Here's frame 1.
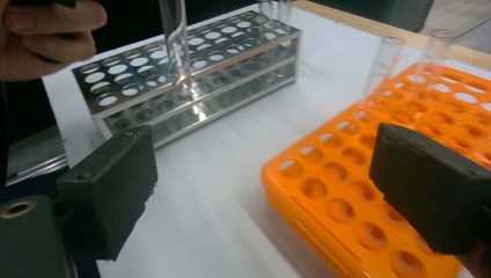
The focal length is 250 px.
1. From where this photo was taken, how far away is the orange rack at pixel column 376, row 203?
16.3 cm.
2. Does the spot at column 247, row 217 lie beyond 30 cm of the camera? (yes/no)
No.
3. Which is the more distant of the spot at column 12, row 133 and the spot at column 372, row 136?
The spot at column 12, row 133.
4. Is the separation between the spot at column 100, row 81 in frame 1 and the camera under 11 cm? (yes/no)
No.
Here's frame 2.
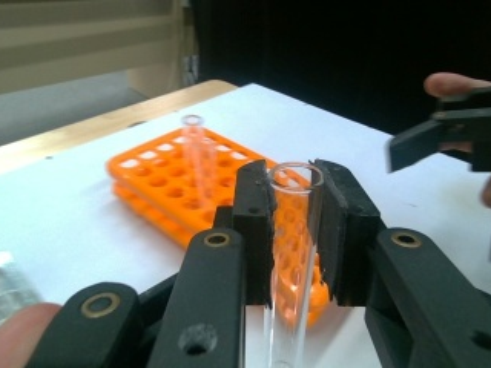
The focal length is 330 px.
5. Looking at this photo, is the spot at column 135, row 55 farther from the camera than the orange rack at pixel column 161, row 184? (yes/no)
Yes.
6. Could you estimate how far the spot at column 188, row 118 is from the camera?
26.9 cm.
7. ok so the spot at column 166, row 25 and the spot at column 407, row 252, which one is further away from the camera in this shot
The spot at column 166, row 25.
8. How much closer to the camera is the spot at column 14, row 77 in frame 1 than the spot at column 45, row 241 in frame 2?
10.9 cm.
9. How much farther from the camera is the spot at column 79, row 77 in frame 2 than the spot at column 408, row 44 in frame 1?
109.8 cm.
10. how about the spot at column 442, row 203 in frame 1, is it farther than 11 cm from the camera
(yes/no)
No.
